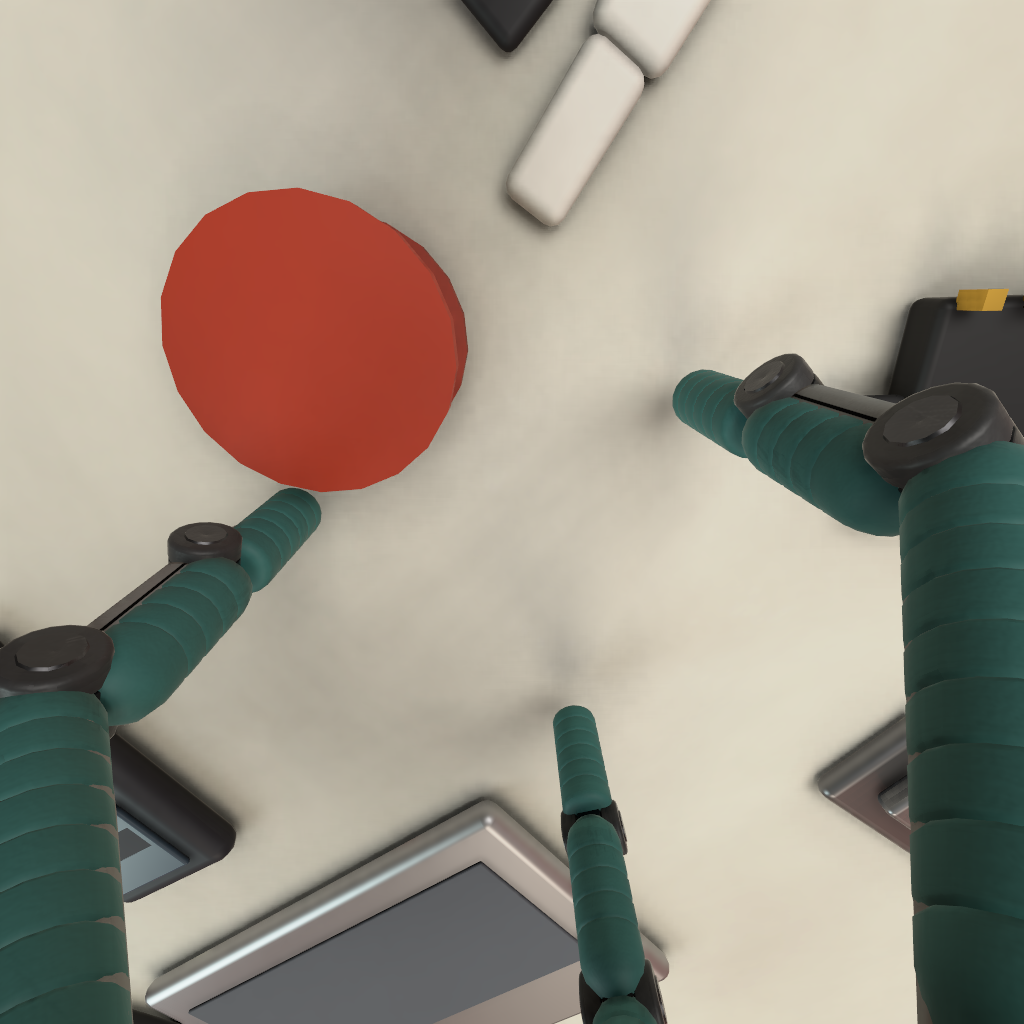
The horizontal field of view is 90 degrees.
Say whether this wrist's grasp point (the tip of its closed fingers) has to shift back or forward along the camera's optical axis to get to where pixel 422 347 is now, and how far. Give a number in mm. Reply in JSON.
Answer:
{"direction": "back", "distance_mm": 51}

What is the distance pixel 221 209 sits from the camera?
0.104 meters

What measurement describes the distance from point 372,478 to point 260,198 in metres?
0.062

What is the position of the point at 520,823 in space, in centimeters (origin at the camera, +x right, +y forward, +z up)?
(0.4, 23.7, -14.5)

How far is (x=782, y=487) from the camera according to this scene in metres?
0.173

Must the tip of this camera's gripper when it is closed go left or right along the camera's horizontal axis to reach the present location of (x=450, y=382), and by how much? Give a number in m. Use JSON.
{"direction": "left", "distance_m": 0.018}

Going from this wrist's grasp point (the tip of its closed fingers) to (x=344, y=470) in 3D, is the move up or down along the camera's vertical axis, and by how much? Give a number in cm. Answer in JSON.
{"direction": "up", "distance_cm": 2.5}

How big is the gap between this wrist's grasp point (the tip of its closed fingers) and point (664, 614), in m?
0.065

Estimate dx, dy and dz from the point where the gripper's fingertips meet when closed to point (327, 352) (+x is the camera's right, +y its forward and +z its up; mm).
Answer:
(-45, -51, 51)

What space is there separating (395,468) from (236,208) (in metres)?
0.062

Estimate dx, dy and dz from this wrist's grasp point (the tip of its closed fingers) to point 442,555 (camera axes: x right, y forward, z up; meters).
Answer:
(-0.028, 0.015, -0.001)

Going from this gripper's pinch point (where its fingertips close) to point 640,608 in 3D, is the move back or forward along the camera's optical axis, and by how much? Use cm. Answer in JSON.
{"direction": "forward", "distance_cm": 2.5}

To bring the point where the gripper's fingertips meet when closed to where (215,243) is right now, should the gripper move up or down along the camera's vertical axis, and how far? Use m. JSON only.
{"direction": "up", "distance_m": 0.071}

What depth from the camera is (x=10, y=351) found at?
0.153 m

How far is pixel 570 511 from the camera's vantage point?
0.575 ft

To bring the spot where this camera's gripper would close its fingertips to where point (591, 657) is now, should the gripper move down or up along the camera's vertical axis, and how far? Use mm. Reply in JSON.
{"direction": "down", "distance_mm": 42}

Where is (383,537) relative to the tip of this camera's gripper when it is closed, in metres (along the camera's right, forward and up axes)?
(-0.048, 0.012, 0.006)

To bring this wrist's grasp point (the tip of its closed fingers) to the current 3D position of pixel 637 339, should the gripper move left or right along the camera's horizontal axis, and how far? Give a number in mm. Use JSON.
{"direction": "right", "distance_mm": 34}

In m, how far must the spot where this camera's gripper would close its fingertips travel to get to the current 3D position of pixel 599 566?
0.034

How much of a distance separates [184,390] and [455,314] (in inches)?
2.80
